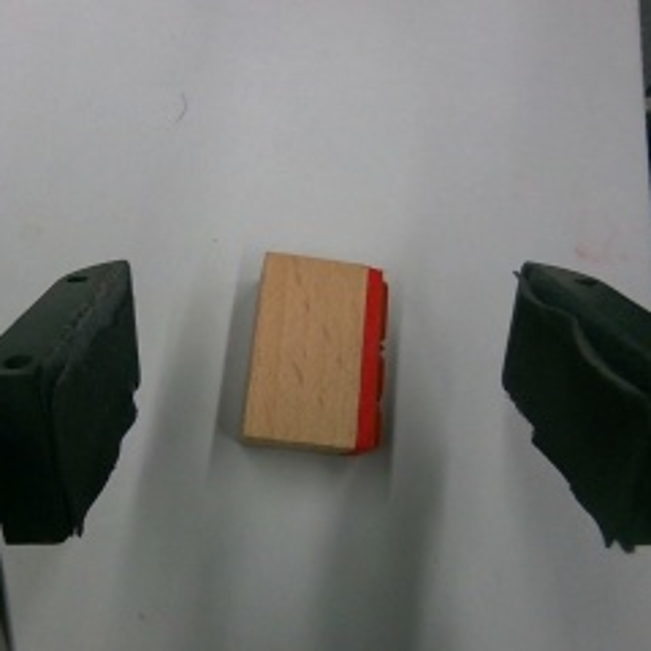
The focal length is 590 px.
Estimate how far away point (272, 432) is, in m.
0.104
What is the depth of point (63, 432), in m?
0.071
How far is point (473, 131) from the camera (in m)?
0.146
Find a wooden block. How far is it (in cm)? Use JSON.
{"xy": [318, 326], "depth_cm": 11.0}
